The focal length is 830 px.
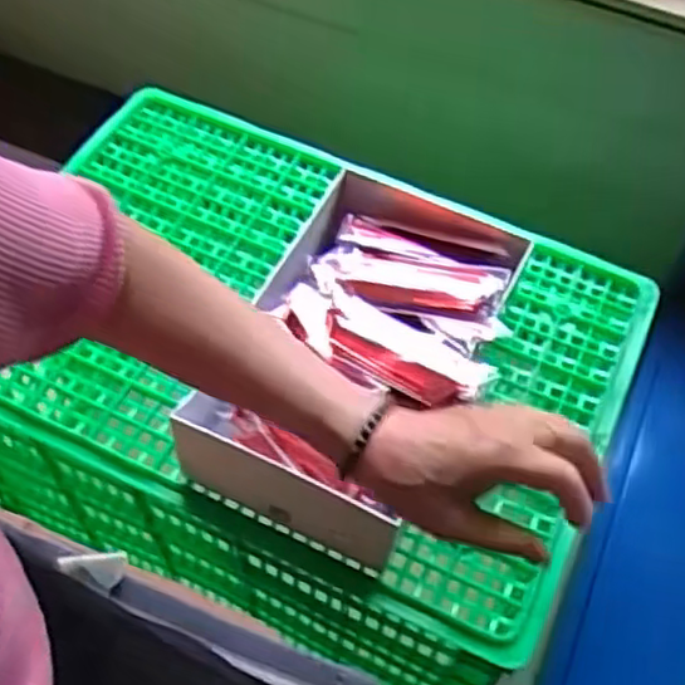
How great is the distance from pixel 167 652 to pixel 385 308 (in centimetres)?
34.2

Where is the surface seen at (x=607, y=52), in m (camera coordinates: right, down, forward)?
(0.374, -0.409, 1.189)

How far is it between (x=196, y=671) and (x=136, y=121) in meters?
0.716

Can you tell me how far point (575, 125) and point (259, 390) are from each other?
1.095 m

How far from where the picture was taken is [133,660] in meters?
0.514

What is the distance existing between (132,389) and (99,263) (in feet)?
1.318

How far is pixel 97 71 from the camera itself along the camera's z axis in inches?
66.31

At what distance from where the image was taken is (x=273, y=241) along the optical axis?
36.88 inches

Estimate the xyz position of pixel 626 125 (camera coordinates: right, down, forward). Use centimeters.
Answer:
(44.6, -34.1, 131.9)

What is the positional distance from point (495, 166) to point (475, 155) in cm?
4.5

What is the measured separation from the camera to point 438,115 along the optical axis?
5.233ft

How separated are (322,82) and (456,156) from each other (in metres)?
0.295

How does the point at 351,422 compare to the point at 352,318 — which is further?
the point at 352,318

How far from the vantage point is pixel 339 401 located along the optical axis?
0.449 metres

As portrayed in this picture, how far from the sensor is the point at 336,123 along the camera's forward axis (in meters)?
1.675

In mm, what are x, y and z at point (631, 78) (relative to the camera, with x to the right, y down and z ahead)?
(419, -381, 1217)

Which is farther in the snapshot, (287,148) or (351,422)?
(287,148)

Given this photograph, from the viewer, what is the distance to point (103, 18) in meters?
1.564

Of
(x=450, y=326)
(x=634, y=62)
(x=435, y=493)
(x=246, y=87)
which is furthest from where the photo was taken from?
(x=246, y=87)

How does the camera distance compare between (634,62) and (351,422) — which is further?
(634,62)

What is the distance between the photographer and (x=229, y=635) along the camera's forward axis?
1.917 ft

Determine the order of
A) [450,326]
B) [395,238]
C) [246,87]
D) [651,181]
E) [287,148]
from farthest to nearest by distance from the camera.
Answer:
[246,87]
[651,181]
[287,148]
[395,238]
[450,326]

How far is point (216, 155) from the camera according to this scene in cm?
102.0
